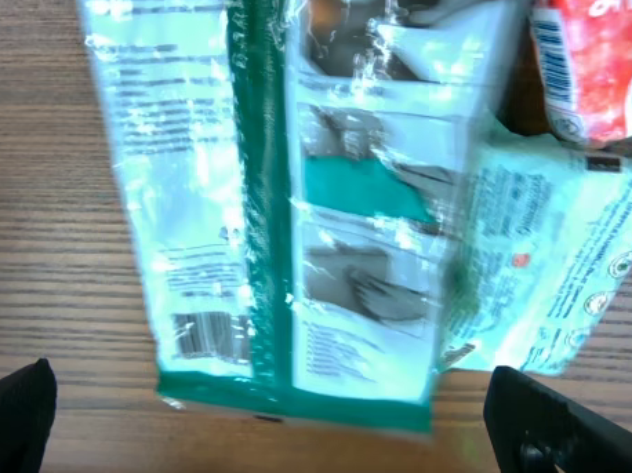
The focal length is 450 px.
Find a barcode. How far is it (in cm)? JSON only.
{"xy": [545, 29], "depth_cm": 12.7}
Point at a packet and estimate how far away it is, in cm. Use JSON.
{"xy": [610, 61], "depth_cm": 12.6}
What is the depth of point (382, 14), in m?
0.12
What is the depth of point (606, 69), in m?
0.13
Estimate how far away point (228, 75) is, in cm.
14.1
